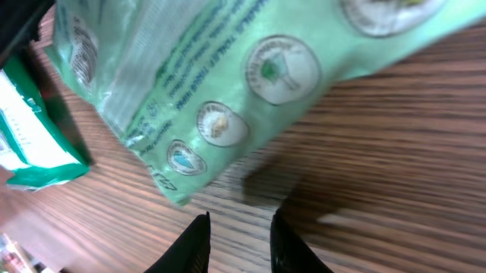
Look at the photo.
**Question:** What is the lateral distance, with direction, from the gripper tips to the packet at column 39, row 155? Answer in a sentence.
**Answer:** Relative to the jaws, the side-to-side position of the packet at column 39, row 155 is 13.8 centimetres left.

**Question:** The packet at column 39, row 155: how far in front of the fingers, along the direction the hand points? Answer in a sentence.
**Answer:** The packet at column 39, row 155 lies ahead of the gripper tips, along the gripper axis, by 7.3 centimetres.

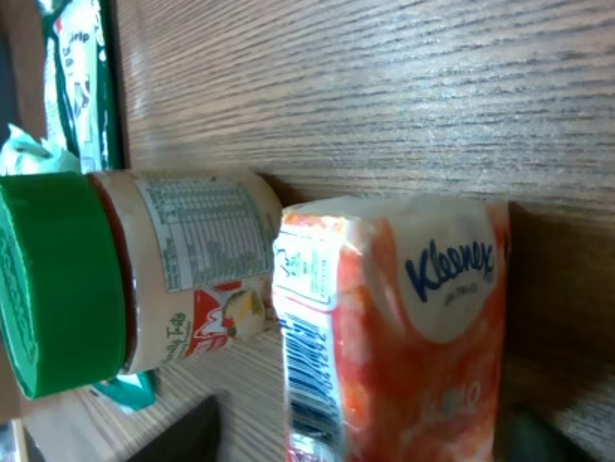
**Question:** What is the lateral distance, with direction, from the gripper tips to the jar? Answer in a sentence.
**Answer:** Relative to the jaws, the side-to-side position of the jar is 6.3 centimetres left.

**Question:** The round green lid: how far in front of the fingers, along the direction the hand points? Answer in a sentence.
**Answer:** The round green lid lies ahead of the gripper tips, along the gripper axis, by 3.7 centimetres.

